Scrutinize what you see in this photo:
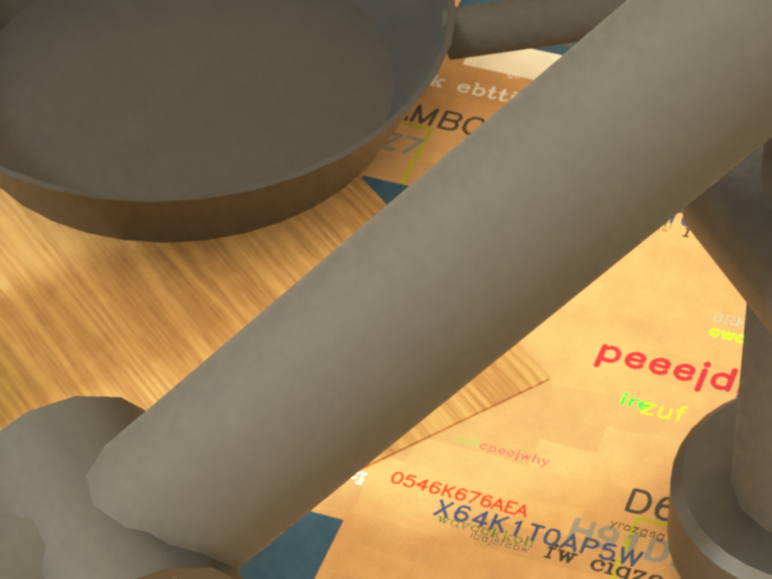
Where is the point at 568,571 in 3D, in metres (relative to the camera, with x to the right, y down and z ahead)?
(0.067, 0.104, 1.060)

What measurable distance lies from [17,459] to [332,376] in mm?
129

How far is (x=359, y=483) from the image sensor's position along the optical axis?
43.04 inches

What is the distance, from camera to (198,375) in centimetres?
95.1

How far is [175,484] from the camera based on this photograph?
942mm

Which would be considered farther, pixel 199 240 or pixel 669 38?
pixel 199 240

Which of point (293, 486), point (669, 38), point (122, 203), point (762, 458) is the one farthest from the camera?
point (122, 203)

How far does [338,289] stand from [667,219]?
10.7 centimetres

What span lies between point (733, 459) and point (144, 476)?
0.221 m

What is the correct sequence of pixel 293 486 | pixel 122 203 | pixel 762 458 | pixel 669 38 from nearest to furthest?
1. pixel 669 38
2. pixel 293 486
3. pixel 762 458
4. pixel 122 203

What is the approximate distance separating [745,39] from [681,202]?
6.1cm

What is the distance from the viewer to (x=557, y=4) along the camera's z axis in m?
1.213

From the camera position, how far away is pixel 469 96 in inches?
49.35

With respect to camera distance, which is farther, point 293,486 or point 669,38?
point 293,486

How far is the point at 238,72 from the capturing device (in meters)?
1.261

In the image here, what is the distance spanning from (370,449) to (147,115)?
13.58 inches

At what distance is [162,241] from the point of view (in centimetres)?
118.8

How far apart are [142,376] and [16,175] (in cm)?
9.8

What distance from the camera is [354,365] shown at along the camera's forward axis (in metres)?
0.914

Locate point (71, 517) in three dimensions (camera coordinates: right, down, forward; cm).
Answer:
(-10.5, 7.6, 95.6)

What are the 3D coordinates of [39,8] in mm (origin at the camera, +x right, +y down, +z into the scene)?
(-157, -127, 1297)

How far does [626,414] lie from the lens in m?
1.116

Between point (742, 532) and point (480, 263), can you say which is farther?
point (742, 532)
